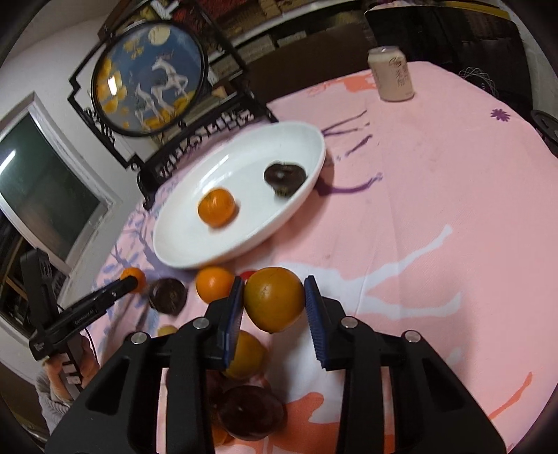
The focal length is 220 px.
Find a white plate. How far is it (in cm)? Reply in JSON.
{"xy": [183, 241], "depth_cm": 26.7}
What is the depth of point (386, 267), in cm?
13.4
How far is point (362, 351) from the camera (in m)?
0.060
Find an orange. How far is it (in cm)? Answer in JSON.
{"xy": [274, 292], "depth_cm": 10.8}
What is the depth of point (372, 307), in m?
0.122
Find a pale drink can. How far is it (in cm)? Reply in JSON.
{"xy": [386, 62], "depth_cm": 21.7}
